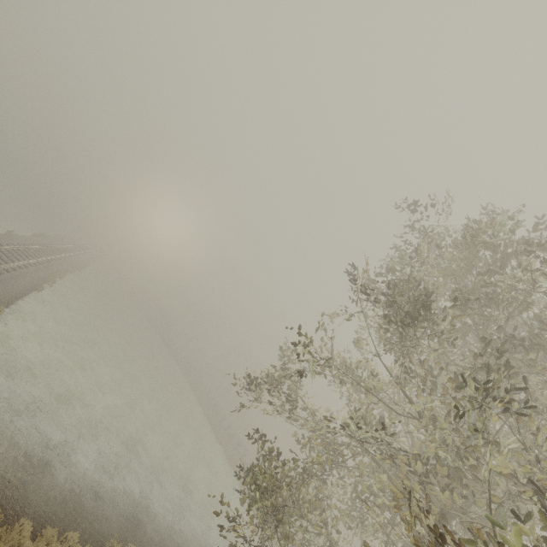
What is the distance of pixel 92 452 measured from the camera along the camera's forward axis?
537 inches

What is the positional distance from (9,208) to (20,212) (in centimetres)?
349

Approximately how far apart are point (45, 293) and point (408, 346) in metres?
30.9

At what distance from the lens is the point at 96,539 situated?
9.90m

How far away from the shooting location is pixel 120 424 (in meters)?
18.2

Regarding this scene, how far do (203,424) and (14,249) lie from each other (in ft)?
93.4

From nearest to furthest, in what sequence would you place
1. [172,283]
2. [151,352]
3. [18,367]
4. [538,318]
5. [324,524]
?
[538,318] → [324,524] → [18,367] → [151,352] → [172,283]

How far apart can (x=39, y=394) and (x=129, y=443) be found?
638 centimetres

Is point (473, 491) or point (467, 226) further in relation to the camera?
point (467, 226)

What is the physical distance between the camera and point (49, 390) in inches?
583

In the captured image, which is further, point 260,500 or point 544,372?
point 260,500

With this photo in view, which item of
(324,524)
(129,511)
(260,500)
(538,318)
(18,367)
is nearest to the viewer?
(538,318)

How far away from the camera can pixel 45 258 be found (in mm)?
28578

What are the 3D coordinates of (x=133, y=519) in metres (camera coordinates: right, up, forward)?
(-6.27, -11.03, 12.28)

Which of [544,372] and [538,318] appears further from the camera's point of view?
[538,318]

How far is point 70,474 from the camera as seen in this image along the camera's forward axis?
445 inches

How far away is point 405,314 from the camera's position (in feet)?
19.0

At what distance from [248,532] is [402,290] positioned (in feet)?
84.5

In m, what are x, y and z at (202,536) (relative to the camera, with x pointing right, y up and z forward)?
(-4.13, -15.20, 15.82)

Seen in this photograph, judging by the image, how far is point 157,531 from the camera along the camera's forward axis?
1297cm

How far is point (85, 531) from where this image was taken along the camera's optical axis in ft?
32.2
